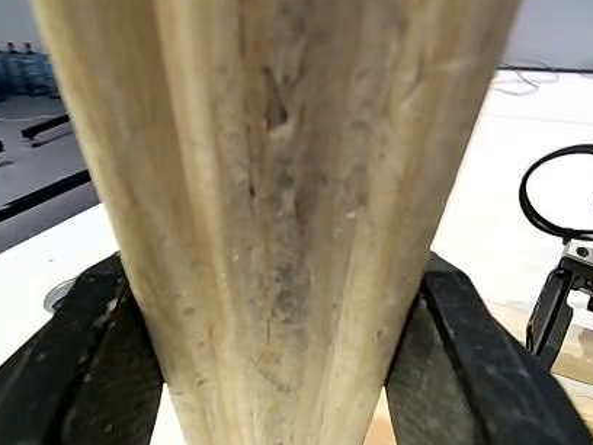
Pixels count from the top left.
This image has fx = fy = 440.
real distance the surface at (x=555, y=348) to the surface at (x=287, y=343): 26.6 cm
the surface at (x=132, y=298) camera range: 6.9 cm
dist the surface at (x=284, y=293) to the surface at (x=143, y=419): 3.5 cm
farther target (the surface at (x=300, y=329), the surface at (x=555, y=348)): The surface at (x=555, y=348)
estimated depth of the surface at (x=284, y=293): 6.1 cm
